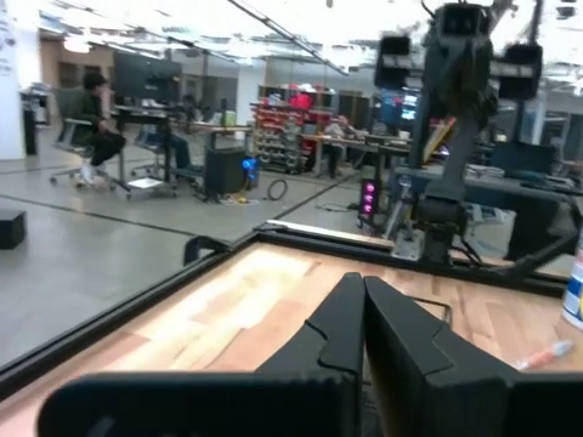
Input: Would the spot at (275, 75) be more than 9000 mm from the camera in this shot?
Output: no
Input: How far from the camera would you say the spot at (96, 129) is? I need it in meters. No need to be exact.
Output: Looks like 3.58 m.
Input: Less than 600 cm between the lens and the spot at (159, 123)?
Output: yes
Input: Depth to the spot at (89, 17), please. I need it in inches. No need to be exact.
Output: Approximately 187 in.
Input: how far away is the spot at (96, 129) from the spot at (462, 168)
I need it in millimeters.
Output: approx 3601 mm
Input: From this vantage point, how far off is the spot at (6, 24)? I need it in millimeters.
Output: The depth is 3901 mm.
